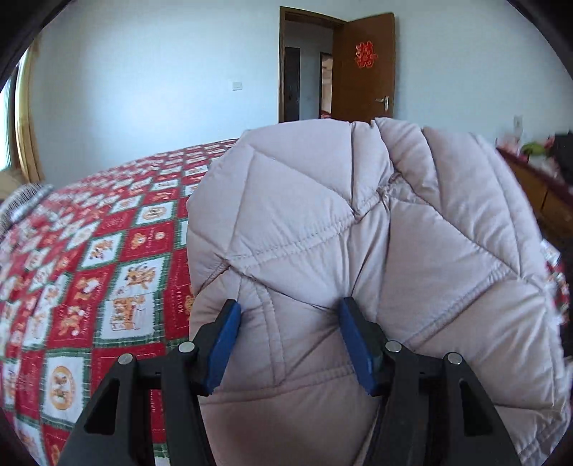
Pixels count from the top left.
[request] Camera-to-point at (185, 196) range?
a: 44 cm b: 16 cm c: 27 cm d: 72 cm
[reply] a: 44 cm
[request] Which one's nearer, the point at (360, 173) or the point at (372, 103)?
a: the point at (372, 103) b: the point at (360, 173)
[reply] b: the point at (360, 173)
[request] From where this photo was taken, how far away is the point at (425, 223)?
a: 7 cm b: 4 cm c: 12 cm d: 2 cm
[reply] c: 12 cm
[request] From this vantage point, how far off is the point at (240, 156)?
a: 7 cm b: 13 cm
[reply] b: 13 cm
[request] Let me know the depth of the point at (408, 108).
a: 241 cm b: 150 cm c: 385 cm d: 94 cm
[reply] b: 150 cm
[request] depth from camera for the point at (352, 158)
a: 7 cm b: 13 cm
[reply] b: 13 cm
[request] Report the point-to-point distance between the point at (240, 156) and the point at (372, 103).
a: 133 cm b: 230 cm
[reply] b: 230 cm
